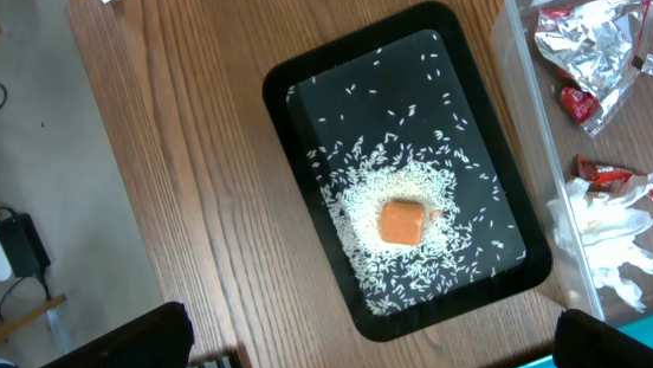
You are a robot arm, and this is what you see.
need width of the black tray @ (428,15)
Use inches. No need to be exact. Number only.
8

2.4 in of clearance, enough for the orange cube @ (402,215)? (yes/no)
yes

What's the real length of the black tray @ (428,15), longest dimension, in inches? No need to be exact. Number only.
11

